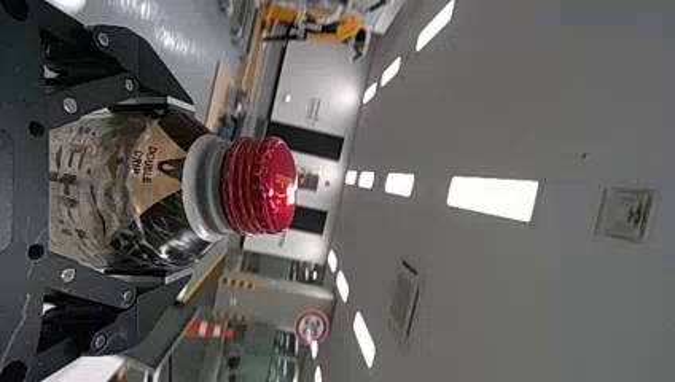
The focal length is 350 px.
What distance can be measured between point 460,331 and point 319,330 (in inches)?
93.43

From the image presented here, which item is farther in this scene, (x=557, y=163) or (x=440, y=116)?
(x=440, y=116)

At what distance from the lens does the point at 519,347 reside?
2.095 metres

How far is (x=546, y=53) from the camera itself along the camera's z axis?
2497 millimetres

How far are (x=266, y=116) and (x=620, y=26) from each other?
8599mm

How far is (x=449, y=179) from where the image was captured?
3.580 meters

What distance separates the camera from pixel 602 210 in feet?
5.690

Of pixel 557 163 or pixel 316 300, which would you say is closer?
pixel 557 163

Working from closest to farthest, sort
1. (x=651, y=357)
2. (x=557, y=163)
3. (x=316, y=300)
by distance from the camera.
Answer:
(x=651, y=357) < (x=557, y=163) < (x=316, y=300)

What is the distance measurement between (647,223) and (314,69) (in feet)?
30.148

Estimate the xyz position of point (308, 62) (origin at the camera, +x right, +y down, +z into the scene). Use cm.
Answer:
(-84.4, -359.1, 971.1)

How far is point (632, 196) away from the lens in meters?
1.602

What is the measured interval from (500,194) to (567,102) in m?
0.783

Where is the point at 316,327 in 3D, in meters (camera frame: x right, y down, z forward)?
(-0.298, 1.866, 4.663)

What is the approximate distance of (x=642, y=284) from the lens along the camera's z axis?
1.481 m

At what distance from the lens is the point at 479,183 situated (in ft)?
9.695

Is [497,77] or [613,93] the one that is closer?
[613,93]

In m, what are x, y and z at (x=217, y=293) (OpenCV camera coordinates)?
(-2.616, 2.257, 7.449)

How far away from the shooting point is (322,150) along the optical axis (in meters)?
9.950

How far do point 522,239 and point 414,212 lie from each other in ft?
6.764

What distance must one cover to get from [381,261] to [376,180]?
1.880 metres

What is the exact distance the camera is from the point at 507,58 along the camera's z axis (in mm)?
3021

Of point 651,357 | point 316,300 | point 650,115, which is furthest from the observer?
point 316,300
